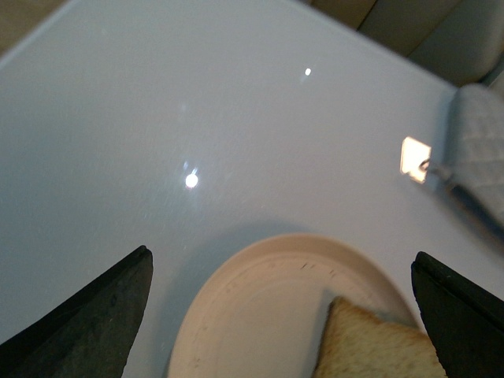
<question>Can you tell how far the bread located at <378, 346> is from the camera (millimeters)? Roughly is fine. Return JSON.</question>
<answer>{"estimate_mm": 250}</answer>
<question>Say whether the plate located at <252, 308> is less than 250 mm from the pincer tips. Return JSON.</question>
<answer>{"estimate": true}</answer>
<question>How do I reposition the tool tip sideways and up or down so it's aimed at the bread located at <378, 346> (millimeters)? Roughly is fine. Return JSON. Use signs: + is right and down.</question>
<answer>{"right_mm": 93, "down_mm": 162}</answer>
